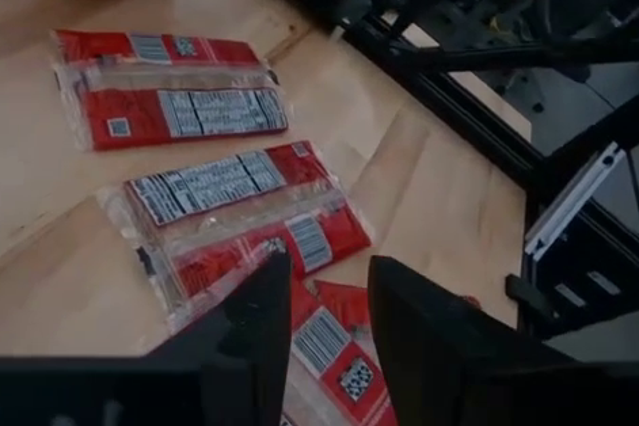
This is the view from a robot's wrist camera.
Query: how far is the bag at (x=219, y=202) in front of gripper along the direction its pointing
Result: 0.181 metres forward.
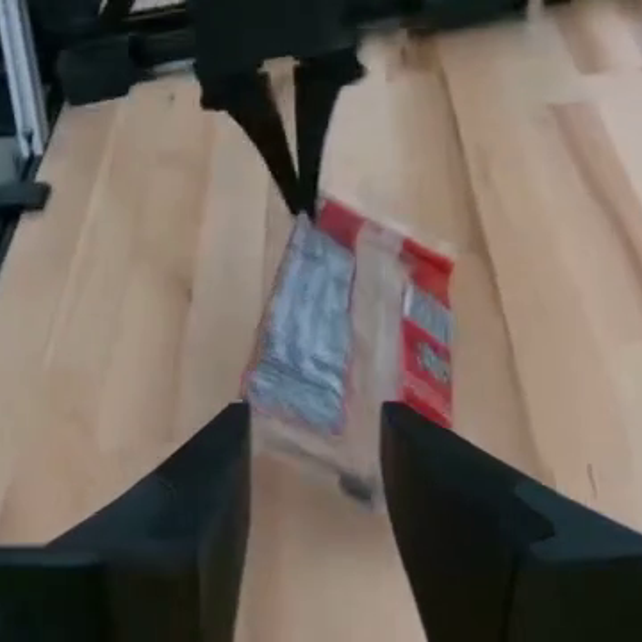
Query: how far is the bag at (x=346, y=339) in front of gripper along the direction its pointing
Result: 0.146 metres forward.
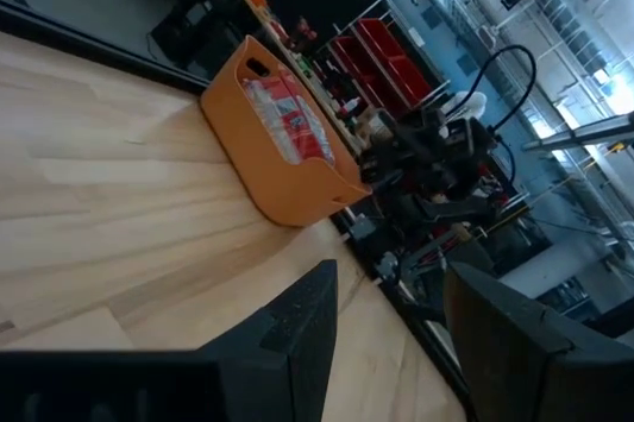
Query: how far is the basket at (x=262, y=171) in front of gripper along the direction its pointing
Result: 0.411 metres forward.
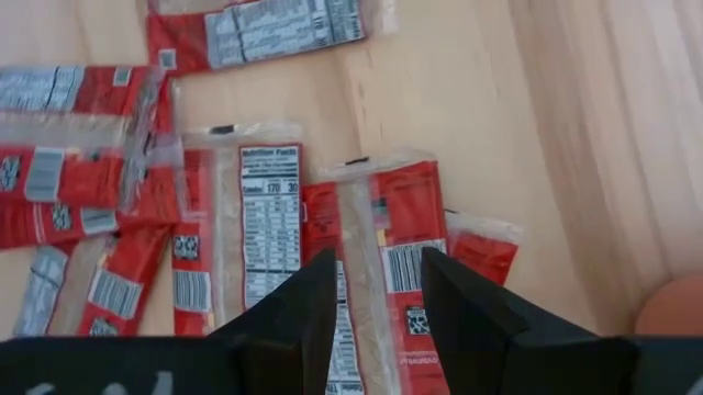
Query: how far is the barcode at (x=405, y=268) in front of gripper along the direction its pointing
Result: 0.086 metres forward.
